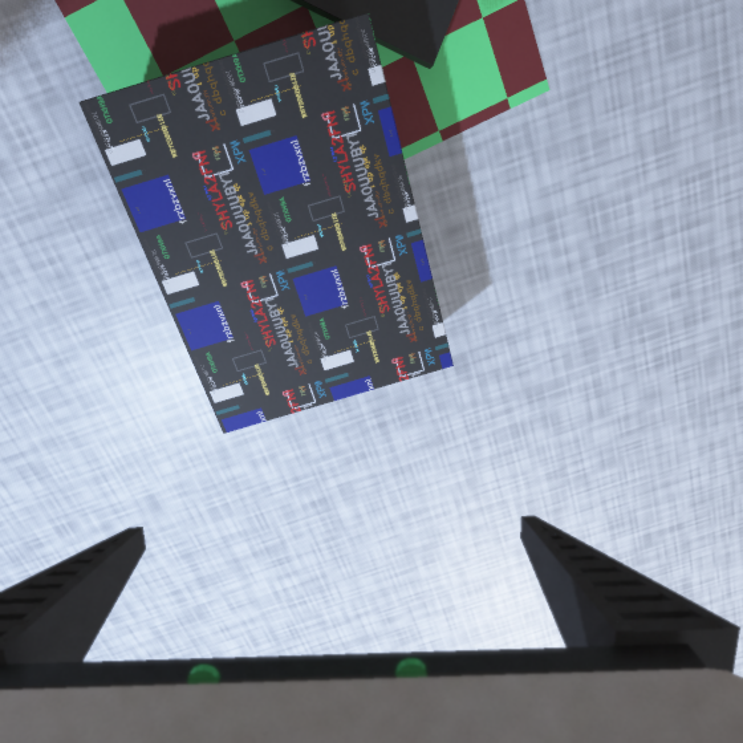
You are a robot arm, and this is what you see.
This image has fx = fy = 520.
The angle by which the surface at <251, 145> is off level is 0 degrees.
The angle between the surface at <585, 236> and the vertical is 90 degrees.
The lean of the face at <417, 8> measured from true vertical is 90 degrees.
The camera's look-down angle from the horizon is 69 degrees.
